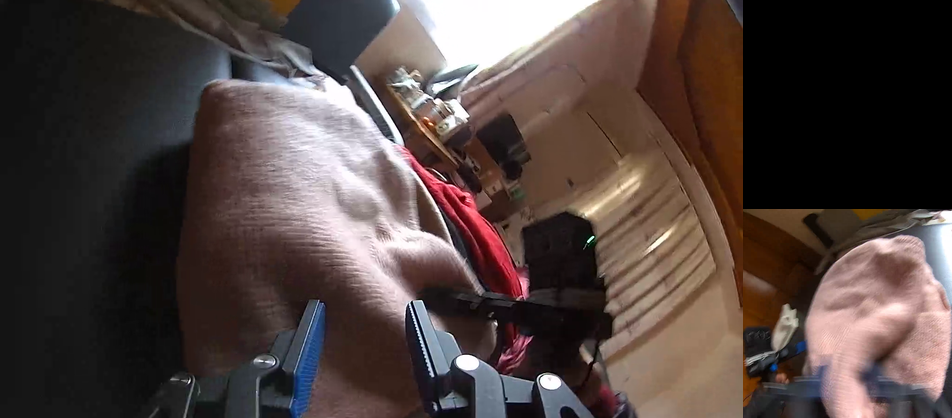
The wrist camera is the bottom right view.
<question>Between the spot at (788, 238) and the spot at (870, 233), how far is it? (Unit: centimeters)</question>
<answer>Roughly 111.8 centimeters.</answer>
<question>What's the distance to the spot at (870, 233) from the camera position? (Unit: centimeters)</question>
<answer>Around 59.3 centimeters.</answer>
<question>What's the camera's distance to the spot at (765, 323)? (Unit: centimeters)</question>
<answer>89.4 centimeters or so.</answer>
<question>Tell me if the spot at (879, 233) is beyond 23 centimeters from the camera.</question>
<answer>yes</answer>
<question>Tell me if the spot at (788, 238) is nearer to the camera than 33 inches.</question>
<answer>no</answer>
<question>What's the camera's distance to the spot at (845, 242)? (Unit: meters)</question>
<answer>About 0.788 meters.</answer>
